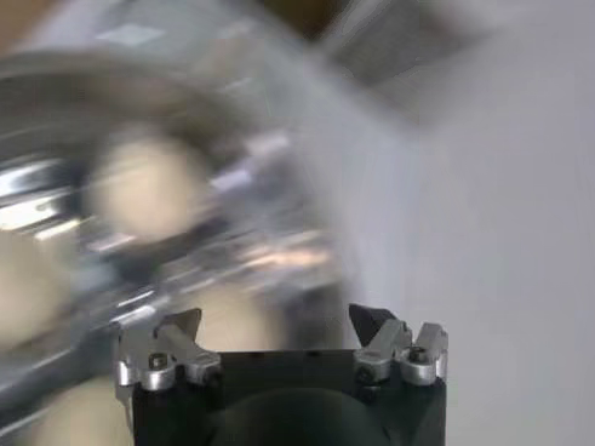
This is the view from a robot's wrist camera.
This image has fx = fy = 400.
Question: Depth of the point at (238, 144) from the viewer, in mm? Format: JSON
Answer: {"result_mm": 314}

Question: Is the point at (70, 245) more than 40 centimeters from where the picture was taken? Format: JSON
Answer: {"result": false}

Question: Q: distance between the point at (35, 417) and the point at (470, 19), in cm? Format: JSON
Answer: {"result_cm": 88.9}

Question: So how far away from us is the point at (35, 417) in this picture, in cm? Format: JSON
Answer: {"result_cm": 22.5}

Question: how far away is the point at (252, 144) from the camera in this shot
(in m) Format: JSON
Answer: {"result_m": 0.313}

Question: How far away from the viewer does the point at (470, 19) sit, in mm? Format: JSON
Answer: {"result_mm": 780}

